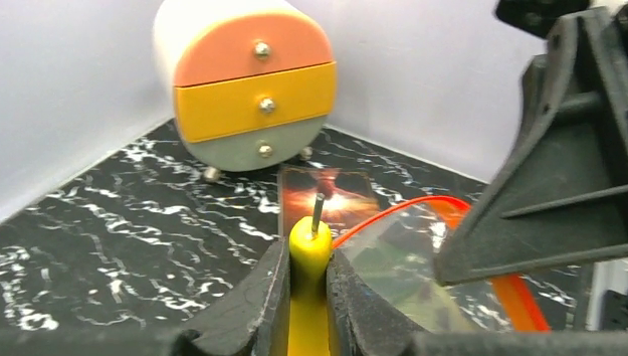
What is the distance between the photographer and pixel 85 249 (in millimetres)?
555

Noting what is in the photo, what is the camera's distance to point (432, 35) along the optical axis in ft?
2.20

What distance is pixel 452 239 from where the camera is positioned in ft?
0.58

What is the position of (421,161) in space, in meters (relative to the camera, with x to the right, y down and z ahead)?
(0.182, -0.027, 0.739)

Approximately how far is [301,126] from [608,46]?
49.7 cm

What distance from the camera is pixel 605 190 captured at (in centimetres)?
16.2

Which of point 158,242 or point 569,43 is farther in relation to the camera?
point 158,242

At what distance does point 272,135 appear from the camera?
636mm

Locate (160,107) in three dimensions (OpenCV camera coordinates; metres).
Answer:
(-0.280, -0.128, 0.801)

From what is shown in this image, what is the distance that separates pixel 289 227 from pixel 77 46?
401 mm

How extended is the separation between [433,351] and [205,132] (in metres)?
0.58

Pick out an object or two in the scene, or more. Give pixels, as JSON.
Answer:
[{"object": "dark brown printed packet", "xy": [326, 187]}]

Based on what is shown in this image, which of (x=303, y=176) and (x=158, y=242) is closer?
(x=158, y=242)

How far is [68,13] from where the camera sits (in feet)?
1.98

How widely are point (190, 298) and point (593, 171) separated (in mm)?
445

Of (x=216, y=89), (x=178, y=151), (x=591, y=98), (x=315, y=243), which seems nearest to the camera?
(x=315, y=243)

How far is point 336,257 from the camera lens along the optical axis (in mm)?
130

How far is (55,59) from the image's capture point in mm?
608
